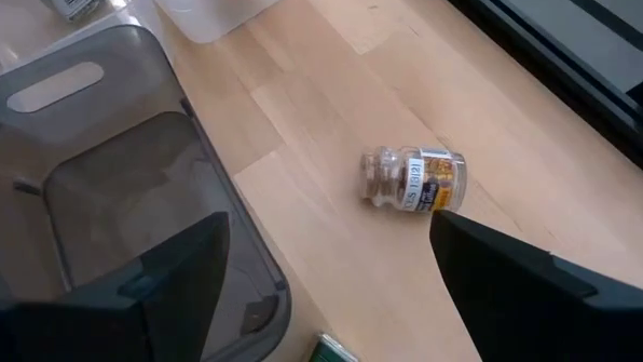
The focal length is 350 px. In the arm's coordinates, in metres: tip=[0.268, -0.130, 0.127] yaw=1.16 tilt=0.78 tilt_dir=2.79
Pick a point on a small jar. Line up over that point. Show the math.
Small jar: pixel (414, 178)
Where the gripper would land: (323, 277)
Gap right in the picture ~ 0.056 m
Gap up in the picture ~ 0.053 m
Picture right, in the arm's axes = (cos(yaw), sin(yaw)) = (cos(1.16), sin(1.16)) = (0.399, 0.917)
Picture up, in the arm's axes = (-sin(yaw), cos(yaw)) = (-0.917, 0.399)
Move = gap right * picture right + gap up * picture up = 0.056 * (0.399, 0.917) + 0.053 * (-0.917, 0.399) = (-0.026, 0.072) m
Goal = tip + move = (0.268, -0.130) + (-0.026, 0.072) = (0.242, -0.058) m
Distance to move = sqrt((-0.026)**2 + 0.072**2) = 0.077 m
Lined up already (within 0.02 m)? 0.077 >= 0.02, so no
